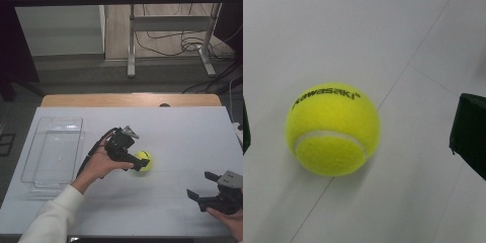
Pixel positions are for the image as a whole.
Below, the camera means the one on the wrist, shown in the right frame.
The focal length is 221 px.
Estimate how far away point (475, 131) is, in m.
0.079
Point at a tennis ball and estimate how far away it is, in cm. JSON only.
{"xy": [333, 130], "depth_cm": 12.8}
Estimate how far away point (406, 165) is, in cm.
19.2
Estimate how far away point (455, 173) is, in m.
0.196
